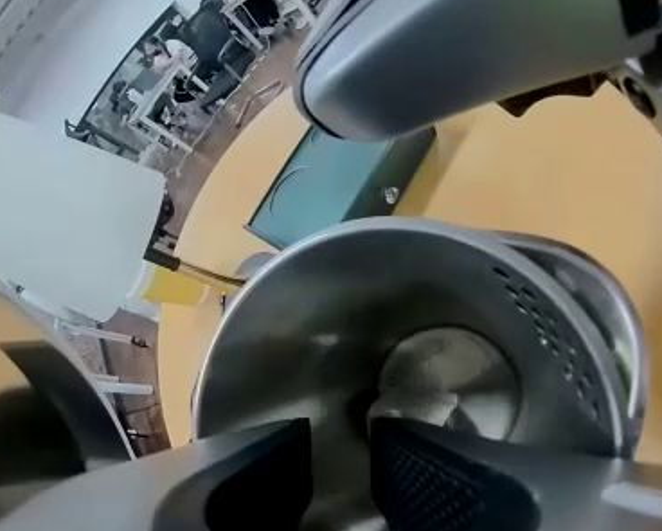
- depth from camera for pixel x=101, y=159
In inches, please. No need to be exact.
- 7 in
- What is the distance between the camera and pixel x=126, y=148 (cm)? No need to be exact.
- 417 cm
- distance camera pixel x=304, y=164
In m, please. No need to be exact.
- 0.35 m
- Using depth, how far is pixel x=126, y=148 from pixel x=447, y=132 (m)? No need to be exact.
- 5.83 m
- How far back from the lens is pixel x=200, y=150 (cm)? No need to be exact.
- 295 cm
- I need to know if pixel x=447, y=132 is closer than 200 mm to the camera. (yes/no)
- no
